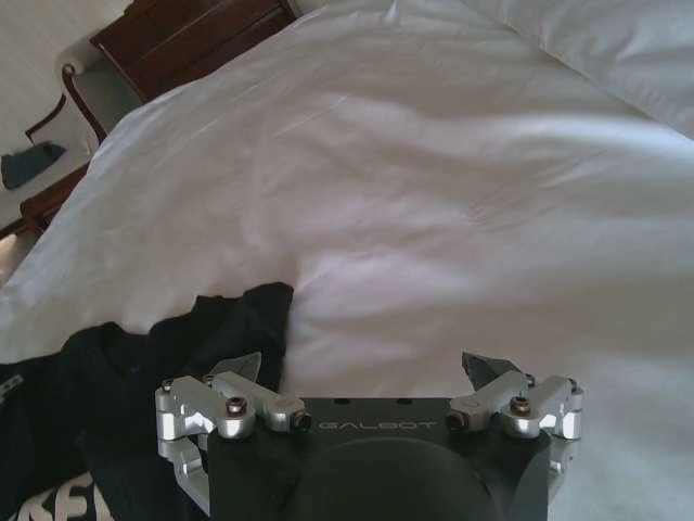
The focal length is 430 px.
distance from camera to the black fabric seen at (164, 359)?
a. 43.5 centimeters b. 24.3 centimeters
a
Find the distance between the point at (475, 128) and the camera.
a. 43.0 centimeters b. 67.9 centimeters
a
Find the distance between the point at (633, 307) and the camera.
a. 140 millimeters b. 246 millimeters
b
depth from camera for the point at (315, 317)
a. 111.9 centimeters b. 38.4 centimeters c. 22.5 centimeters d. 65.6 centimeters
b
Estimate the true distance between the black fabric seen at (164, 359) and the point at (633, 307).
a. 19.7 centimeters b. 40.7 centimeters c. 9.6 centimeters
b
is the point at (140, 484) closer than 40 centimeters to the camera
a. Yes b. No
a
